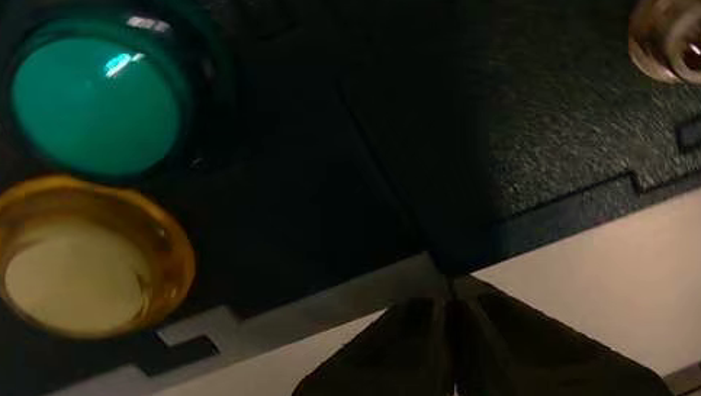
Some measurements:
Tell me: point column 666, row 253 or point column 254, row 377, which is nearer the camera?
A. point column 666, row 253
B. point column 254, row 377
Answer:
A. point column 666, row 253
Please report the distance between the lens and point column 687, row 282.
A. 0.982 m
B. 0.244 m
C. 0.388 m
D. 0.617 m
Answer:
B. 0.244 m
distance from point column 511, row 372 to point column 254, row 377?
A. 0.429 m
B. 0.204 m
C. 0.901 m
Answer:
B. 0.204 m
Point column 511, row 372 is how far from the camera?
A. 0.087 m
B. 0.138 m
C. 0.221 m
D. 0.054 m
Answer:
A. 0.087 m
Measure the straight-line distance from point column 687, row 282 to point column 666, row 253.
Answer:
0.021 m.
